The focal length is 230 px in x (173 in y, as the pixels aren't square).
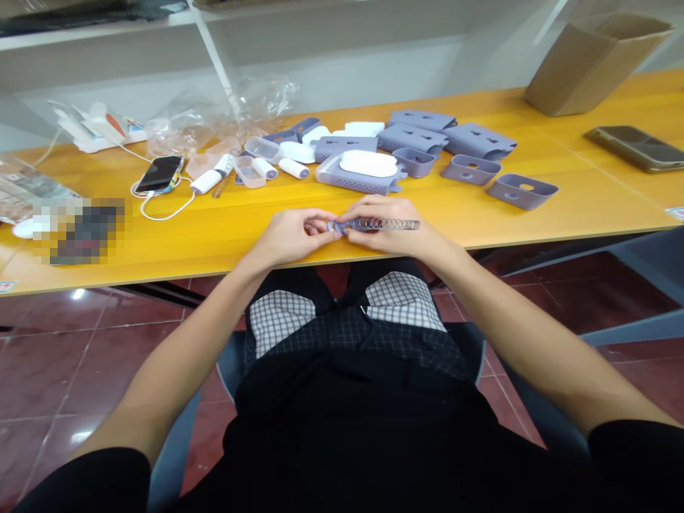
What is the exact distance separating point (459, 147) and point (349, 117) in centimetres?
24.9

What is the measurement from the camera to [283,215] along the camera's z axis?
0.275 m

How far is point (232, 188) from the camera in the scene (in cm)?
41.1

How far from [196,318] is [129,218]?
34.0 cm

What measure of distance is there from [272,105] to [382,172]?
0.386 m

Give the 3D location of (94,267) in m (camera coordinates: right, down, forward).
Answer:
(-0.409, 0.025, 0.327)

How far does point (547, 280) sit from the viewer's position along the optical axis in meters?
1.236

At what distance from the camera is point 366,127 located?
49.2 cm

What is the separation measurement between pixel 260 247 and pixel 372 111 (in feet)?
1.626

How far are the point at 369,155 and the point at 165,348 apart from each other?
1.463 feet

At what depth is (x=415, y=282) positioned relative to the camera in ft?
1.642

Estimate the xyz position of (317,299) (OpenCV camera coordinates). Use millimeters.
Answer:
(-63, 142, 568)

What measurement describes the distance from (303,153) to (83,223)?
16.94 inches

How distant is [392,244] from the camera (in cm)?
29.0

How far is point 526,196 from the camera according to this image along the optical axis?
1.232 ft

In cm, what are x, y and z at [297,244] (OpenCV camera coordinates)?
(-5.6, -2.0, 27.4)

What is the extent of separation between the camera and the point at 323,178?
15.67 inches

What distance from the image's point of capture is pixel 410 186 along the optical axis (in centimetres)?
41.6
